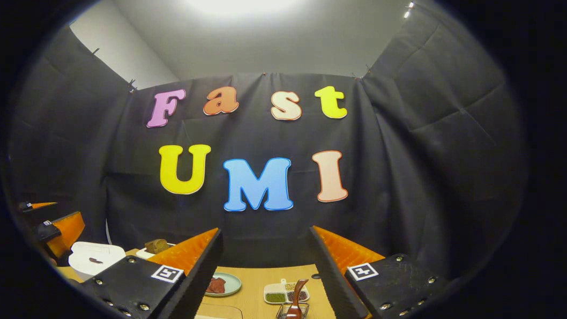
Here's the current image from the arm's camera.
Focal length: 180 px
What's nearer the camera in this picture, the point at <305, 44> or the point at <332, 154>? the point at <332, 154>
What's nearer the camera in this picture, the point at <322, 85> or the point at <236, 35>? the point at <322, 85>
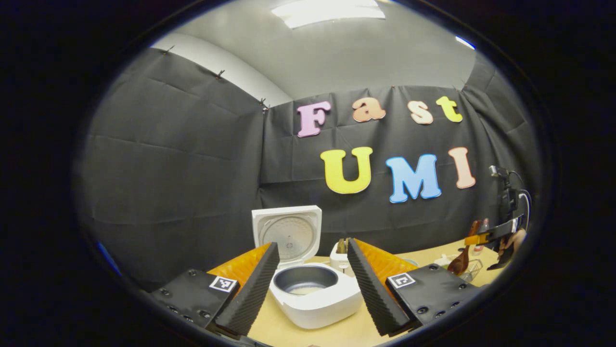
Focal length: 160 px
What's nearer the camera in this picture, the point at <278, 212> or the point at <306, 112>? the point at <278, 212>
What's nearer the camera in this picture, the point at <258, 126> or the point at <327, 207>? the point at <327, 207>
